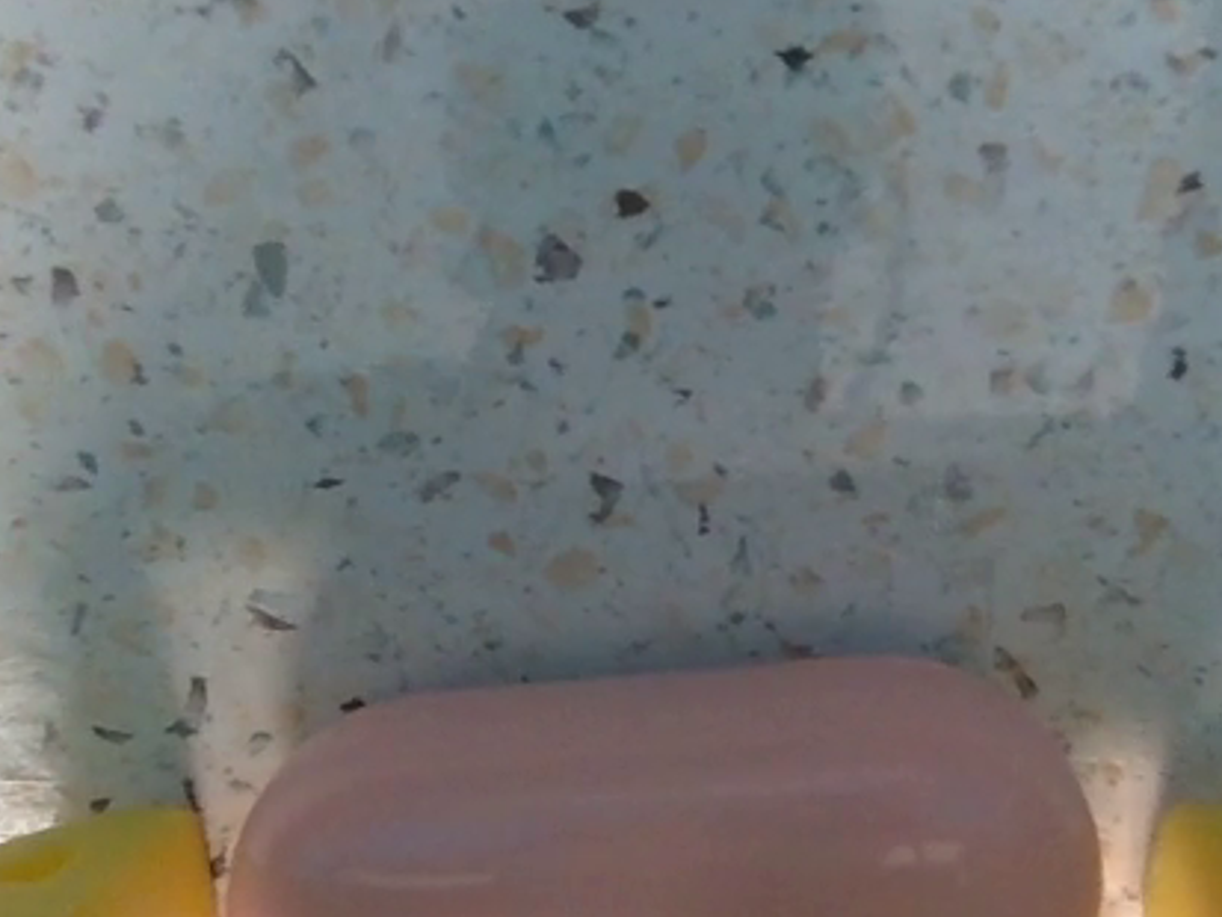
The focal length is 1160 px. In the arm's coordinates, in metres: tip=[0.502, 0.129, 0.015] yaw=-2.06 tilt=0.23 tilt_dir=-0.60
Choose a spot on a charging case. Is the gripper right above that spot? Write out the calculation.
Charging case: pixel (670, 894)
Spot straight below the gripper: (675, 861)
Offset right in the picture ≈ 0.000 m
Offset up in the picture ≈ 0.011 m, after correcting for the viewing angle (in raw pixels, the point is below the landing spot)
Picture right, in the arm's axes = (cos(yaw), sin(yaw)) = (cos(-2.06), sin(-2.06)) = (-0.470, -0.883)
Picture up, in the arm's axes = (-sin(yaw), cos(yaw)) = (0.883, -0.470)
Move = offset right × picture right + offset up × picture up = 0.000 × (-0.470, -0.883) + 0.011 × (0.883, -0.470) = (0.010, -0.005) m
Goal = tip + move = (0.502, 0.129) + (0.010, -0.005) = (0.512, 0.124) m
Distance to move = √(0.010² + (-0.005)²) = 0.011 m
Lined up (within 0.02 m)? 0.011 < 0.02, so yes
